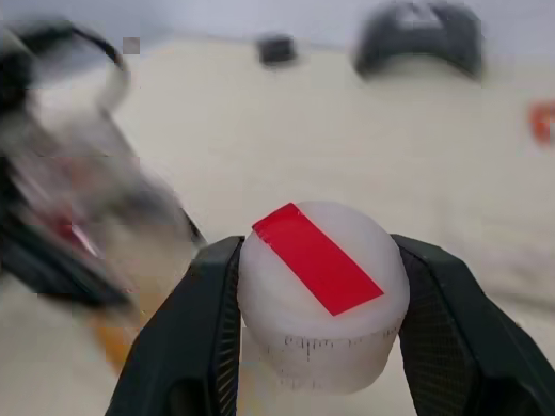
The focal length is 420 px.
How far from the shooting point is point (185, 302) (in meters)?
0.07

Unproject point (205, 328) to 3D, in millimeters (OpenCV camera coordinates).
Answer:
(-11, 18, 64)

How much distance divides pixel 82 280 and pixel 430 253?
0.13 meters

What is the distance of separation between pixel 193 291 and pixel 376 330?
0.03 meters

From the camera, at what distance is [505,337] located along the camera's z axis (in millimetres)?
63

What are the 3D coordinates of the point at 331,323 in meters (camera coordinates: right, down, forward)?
(0.010, 0.021, 0.075)

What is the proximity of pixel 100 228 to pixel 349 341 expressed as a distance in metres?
0.11

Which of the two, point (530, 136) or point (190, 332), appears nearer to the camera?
point (190, 332)

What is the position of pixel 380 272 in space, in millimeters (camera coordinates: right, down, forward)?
(20, 12, 80)

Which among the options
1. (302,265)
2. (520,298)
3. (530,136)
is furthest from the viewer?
(530,136)

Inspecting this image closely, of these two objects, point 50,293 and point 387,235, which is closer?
point 387,235

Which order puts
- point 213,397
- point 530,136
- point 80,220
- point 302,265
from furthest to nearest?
point 530,136
point 80,220
point 302,265
point 213,397

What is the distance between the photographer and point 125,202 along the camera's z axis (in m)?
0.15

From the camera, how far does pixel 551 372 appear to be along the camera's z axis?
60 mm

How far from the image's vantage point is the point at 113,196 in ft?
0.49

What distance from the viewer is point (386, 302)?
7.7 cm

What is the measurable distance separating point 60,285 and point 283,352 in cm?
12.0

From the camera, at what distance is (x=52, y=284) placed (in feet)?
0.54

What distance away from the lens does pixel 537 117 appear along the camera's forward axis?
0.45m

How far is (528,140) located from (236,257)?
1.402 feet

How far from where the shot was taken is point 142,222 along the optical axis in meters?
0.15
